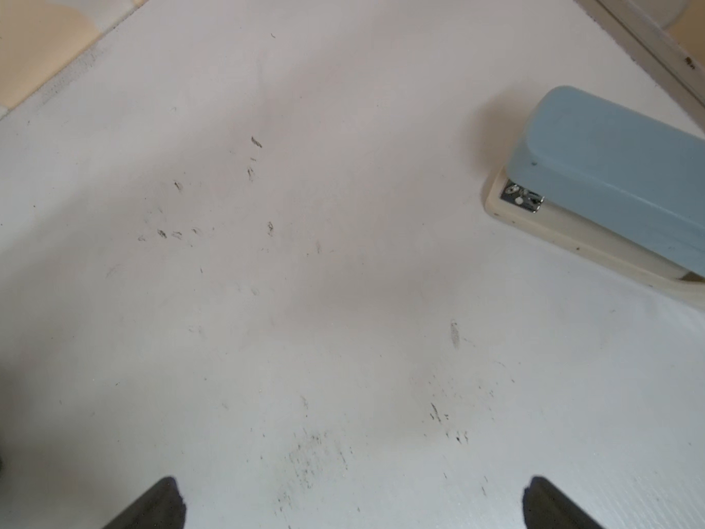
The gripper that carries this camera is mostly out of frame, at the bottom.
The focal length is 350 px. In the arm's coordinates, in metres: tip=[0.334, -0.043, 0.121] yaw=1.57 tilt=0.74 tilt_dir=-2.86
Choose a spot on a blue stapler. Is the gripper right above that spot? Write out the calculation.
Blue stapler: pixel (676, 214)
Going straight down, the gripper lands at: (397, 445)
Error right in the image ≈ 0.118 m
Error up in the image ≈ 0.092 m
Image right, in the arm's axes = (cos(yaw), sin(yaw)) = (cos(1.57), sin(1.57)) = (0.001, 1.000)
Image up, in the arm's axes = (-sin(yaw), cos(yaw)) = (-1.000, 0.001)
Move = error right × image right + error up × image up = 0.118 × (0.001, 1.000) + 0.092 × (-1.000, 0.001) = (-0.092, 0.118) m
New position = tip + move = (0.334, -0.043) + (-0.092, 0.118) = (0.242, 0.075) m
Length of the move = √((-0.092)² + 0.118²) = 0.150 m
Lined up (within 0.02 m)? 0.150 ≥ 0.02, so no
